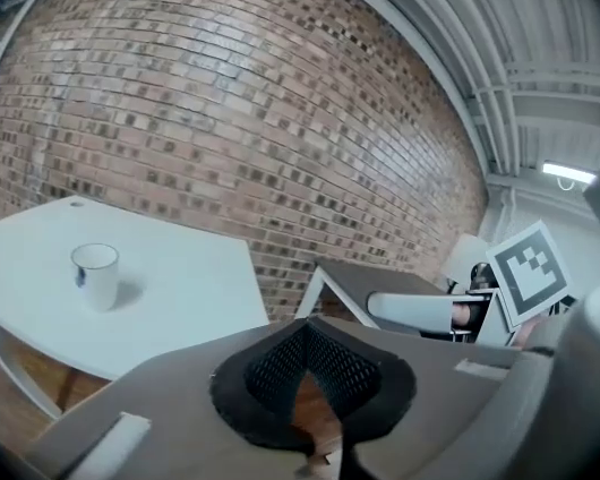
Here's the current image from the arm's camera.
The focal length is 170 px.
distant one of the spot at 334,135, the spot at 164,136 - The spot at 334,135
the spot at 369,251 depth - 109cm
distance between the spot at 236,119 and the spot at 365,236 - 92cm
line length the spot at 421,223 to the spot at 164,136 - 172cm
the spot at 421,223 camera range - 124cm
